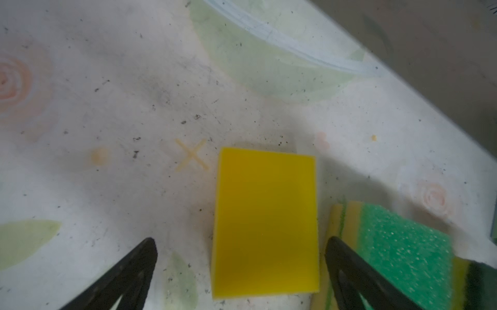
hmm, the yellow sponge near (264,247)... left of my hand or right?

Right

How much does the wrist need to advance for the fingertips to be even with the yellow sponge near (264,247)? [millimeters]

Approximately 13 millimeters

